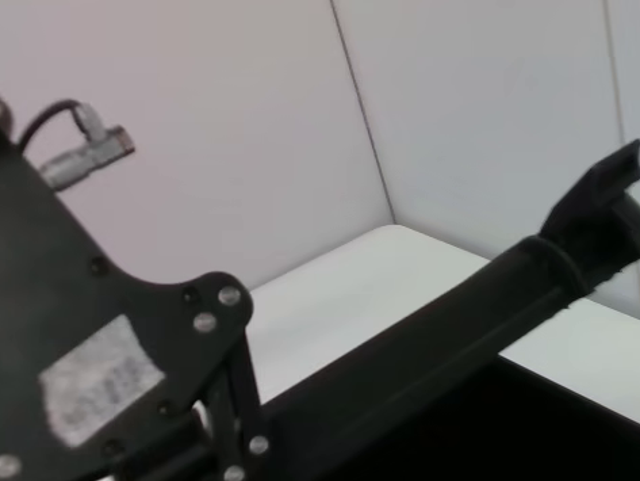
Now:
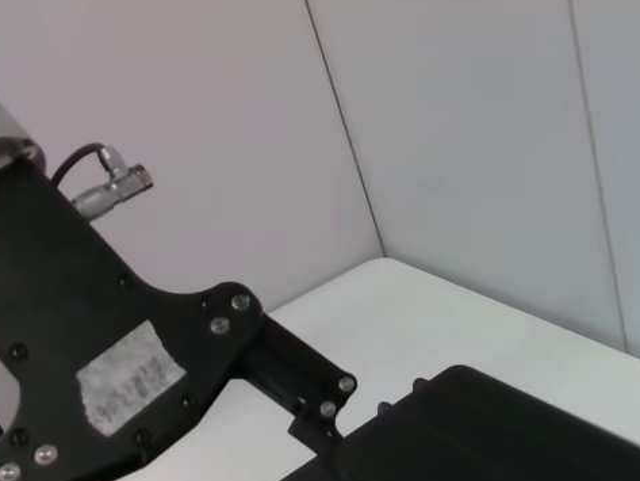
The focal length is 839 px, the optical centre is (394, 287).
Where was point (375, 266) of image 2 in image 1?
[382, 234]
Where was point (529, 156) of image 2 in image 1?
[544, 116]
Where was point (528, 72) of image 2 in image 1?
[543, 27]
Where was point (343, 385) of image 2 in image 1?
moved
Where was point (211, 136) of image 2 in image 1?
[214, 99]
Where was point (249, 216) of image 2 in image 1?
[254, 182]
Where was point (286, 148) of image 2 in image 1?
[291, 111]
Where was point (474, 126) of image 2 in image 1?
[486, 86]
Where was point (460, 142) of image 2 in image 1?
[471, 103]
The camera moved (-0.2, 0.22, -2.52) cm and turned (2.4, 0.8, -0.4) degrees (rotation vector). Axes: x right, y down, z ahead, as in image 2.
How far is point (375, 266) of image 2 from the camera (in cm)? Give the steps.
In image 1: (382, 234)
Lens distortion: small
With the camera's turn undone = (382, 234) rotated by (-2.4, -0.8, 0.4) degrees = (371, 269)
Shift in x = 371 - 375 = -4 px, too small to triangulate
Depth ≈ 99.6 cm
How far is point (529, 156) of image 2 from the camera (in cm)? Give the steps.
In image 1: (544, 116)
Lens distortion: small
With the camera's turn undone = (544, 116) rotated by (-2.4, -0.8, 0.4) degrees = (532, 154)
Shift in x = 532 - 529 = 3 px, too small to triangulate
Depth ≈ 72.6 cm
